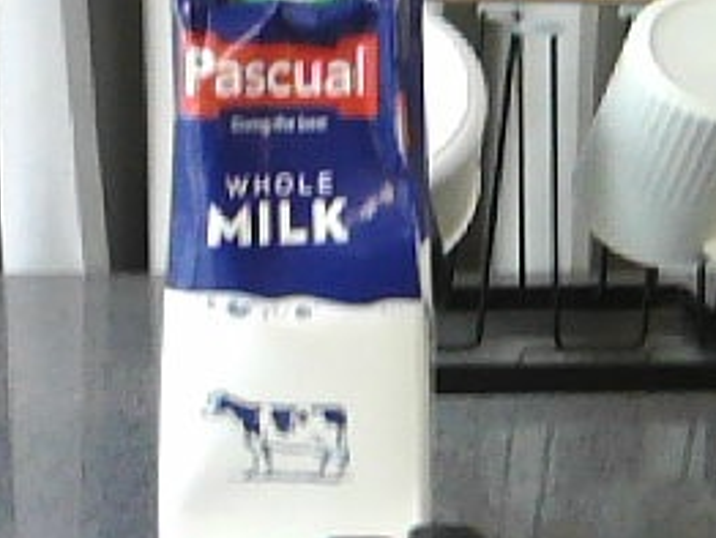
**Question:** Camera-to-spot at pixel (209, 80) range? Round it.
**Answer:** 13 inches

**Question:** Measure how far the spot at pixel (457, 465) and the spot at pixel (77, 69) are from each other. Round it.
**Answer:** 14 inches

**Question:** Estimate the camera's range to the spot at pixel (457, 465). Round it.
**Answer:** 20 inches

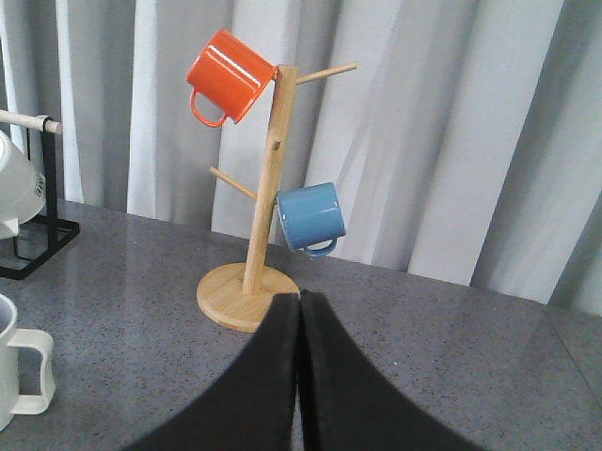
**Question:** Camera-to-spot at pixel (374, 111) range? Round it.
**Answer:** 24 inches

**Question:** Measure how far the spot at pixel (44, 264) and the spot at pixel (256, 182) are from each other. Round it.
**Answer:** 12 inches

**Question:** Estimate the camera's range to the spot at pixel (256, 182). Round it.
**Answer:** 27 inches

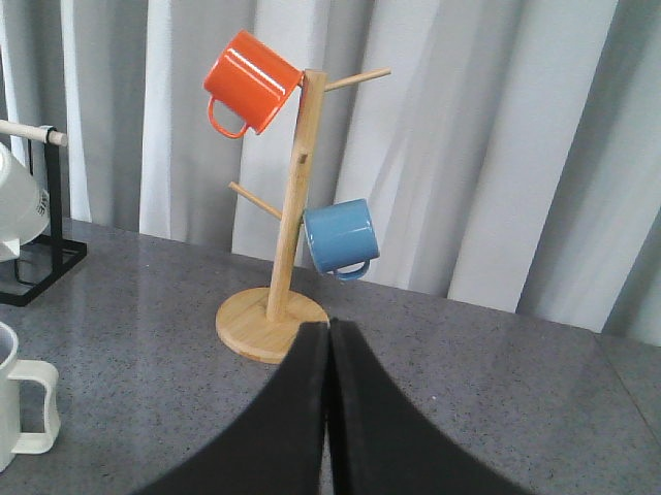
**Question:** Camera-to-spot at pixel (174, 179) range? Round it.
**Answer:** 27 inches

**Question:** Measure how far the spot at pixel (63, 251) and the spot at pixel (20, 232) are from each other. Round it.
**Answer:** 5 inches

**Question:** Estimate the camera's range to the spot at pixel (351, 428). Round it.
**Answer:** 3 inches

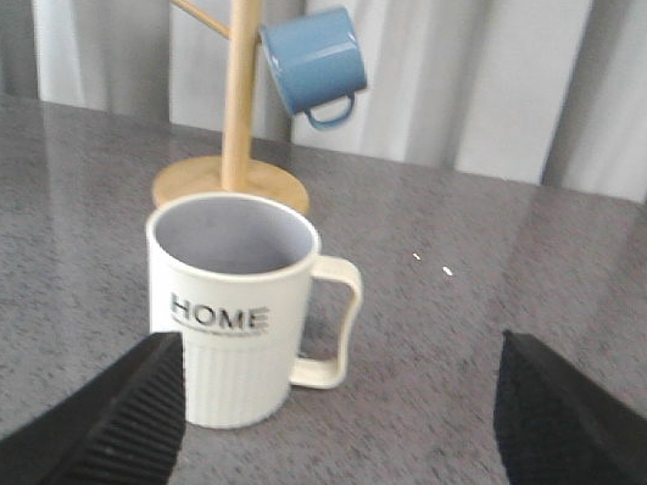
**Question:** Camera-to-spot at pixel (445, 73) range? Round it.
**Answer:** 24 inches

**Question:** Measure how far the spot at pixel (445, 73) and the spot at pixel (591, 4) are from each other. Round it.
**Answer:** 6 inches

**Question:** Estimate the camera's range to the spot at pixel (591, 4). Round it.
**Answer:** 21 inches

